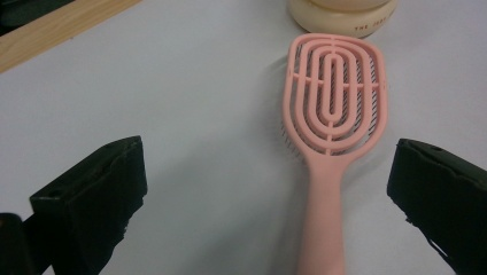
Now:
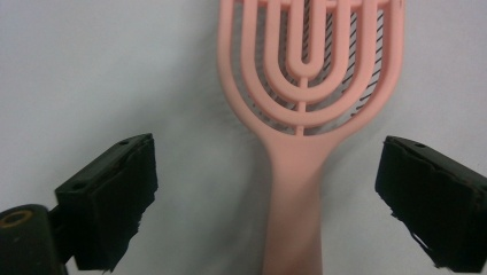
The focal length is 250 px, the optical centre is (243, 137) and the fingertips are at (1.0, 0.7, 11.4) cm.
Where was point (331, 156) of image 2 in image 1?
[348, 172]
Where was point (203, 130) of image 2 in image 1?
[261, 155]
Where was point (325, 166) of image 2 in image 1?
[344, 180]
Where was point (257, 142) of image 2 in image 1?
[299, 162]
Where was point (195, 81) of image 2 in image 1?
[258, 125]
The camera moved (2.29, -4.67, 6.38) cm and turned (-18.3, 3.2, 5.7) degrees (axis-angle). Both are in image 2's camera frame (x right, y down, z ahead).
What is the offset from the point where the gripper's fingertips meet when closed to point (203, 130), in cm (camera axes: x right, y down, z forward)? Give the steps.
Same point in image 1: (261, 155)
Lens distortion: small
With the camera's turn undone = (261, 155) rotated by (18.3, -3.2, -5.7) degrees = (245, 73)
Shift in y = 73 - 130 = -57 px
Pixels from centre = 73 - 137 = -64 px
Depth = (focal length · move down - pixels from centre · move ahead) / shift = (250 · (-4.67) - (-64) · 6.38) / (-57) = (-1167.5 - (-408.32)) / (-57) = -759.18 / (-57) = 13.3 cm
Right of the camera = (x - centre x) · depth / focal length = (203 - 243) · 13.3 / 250 = -2.1 cm
Down from the camera = (y - centre y) · depth / focal length = (130 - 137) · 13.3 / 250 = -0.4 cm
From the fingertips = (right, down, depth) - fingertips = (-2.1, -0.4, 13.3) - (1.0, 0.7, 11.4) = (-3.1, -1.1, 1.9) cm
If I closed now, would that point be between the fingertips? no
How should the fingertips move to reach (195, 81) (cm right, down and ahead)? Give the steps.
Same point in image 1: (258, 125)
Lens distortion: small
With the camera's turn undone = (258, 125) rotated by (18.3, -3.2, -5.7) degrees = (239, 40)
Shift in x = 239 - 195 = 44 px
Pixels from centre = 239 - 243 = -4 px
Depth = (focal length · move right - pixels from centre · move ahead) / shift = (250 · 2.29 - (-4) · 6.38) / 44 = (572.5 - (-25.52)) / 44 = 598.02 / 44 = 13.6 cm
Right of the camera = (x - centre x) · depth / focal length = (195 - 243) · 13.6 / 250 = -2.6 cm
Down from the camera = (y - centre y) · depth / focal length = (81 - 137) · 13.6 / 250 = -3.0 cm
From the fingertips = (right, down, depth) - fingertips = (-2.6, -3.0, 13.6) - (1.0, 0.7, 11.4) = (-3.6, -3.7, 2.2) cm
If I closed now, would that point be between the fingertips? no
